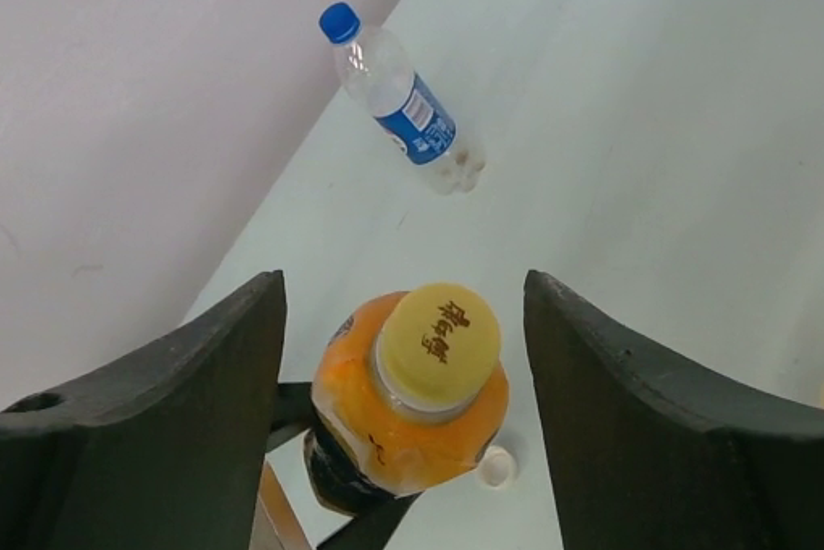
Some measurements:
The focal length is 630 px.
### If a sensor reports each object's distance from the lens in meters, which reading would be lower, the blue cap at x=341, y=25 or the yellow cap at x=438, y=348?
the yellow cap

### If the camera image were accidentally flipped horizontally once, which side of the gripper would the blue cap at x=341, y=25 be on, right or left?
right

